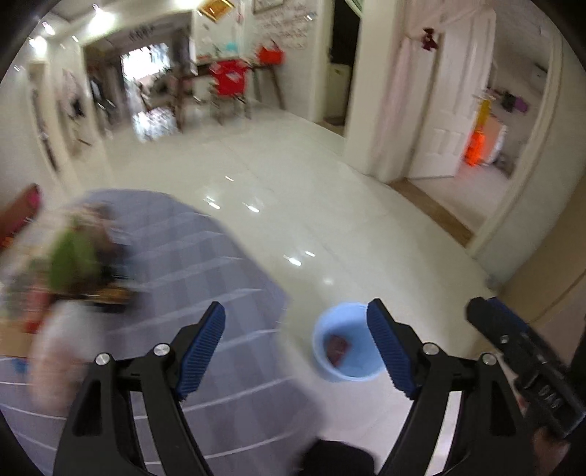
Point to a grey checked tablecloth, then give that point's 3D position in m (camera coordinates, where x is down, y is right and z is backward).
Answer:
(204, 263), at (0.018, -0.092, -0.218)

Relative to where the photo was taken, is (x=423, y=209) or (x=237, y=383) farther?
(x=423, y=209)

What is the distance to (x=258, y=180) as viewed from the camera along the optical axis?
1.536 metres

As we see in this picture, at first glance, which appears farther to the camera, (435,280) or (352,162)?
(352,162)

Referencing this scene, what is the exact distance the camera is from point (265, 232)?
1208 mm

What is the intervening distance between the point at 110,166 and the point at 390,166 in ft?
9.405

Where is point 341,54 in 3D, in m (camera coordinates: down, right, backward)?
(-2.257, 0.551, -1.902)

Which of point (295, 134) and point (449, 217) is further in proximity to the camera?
point (295, 134)

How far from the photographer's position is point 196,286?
0.199 m

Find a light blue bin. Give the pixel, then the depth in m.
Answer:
(332, 334), 0.761 m

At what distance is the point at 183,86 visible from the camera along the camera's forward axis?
6.496 ft

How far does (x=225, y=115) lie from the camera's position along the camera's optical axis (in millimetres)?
2637

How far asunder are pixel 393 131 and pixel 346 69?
1.624 metres

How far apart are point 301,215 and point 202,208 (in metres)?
0.619

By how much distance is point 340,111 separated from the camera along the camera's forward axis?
256.6 cm

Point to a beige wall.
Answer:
[557, 285]

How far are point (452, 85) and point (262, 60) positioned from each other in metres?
2.338

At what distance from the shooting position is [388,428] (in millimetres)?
586

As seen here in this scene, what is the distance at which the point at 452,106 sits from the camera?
1.227 metres

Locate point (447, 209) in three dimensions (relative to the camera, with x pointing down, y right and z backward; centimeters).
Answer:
(-28.6, 121.0, -147.3)
